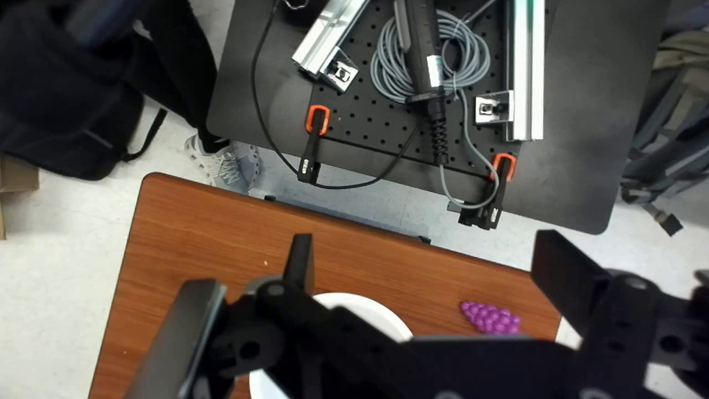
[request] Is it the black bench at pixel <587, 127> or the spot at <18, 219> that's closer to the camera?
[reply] The black bench at pixel <587, 127> is closer.
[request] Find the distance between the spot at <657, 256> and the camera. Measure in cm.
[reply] 140.2 centimeters or so.
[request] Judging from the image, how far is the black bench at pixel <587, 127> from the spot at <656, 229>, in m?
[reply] 1.077 meters
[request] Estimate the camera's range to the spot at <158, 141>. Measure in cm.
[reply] Estimated at 148.5 centimeters.
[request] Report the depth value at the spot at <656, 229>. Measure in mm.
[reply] Somewhere near 1395 millimeters.
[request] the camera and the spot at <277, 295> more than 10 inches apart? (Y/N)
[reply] N
